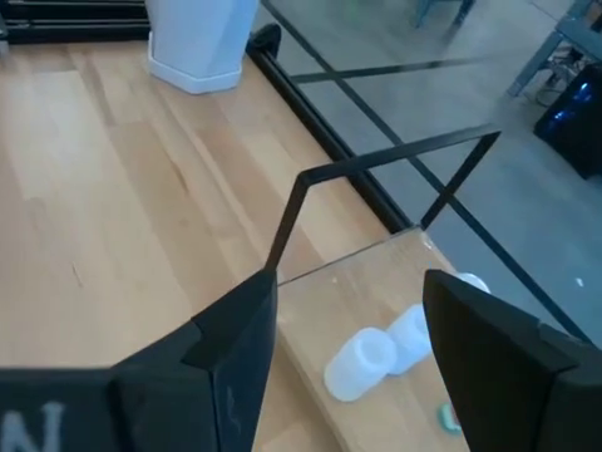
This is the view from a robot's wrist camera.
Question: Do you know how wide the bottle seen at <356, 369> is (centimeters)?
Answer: 3.2 centimeters

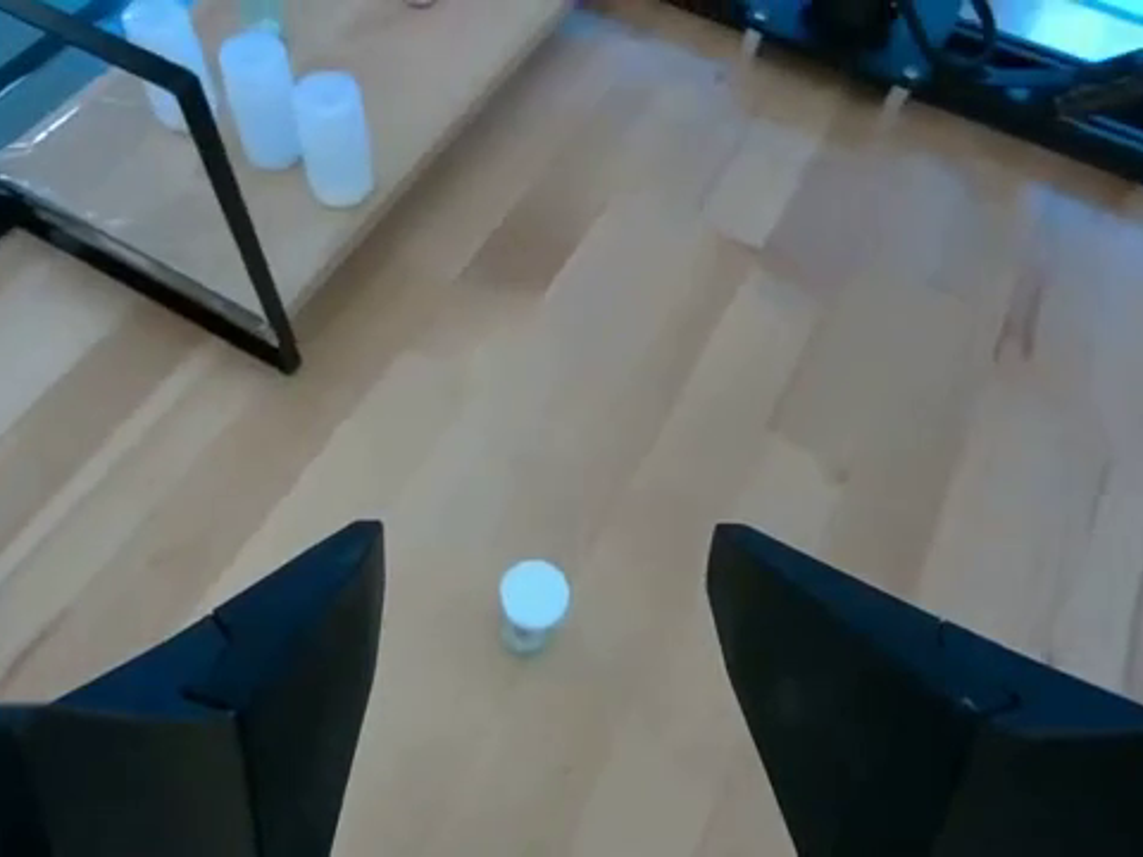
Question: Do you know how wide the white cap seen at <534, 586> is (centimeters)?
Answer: 2.6 centimeters

